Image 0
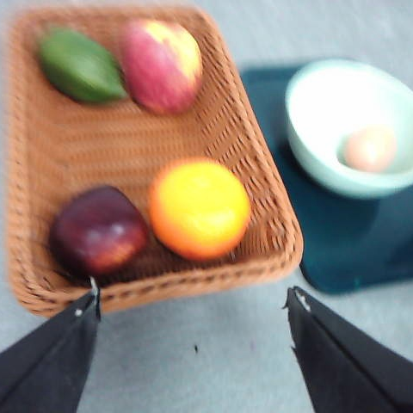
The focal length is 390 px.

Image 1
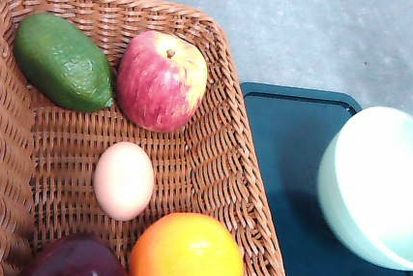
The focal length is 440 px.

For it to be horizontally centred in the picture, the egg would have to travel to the right.
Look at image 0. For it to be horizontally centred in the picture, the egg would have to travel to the left.
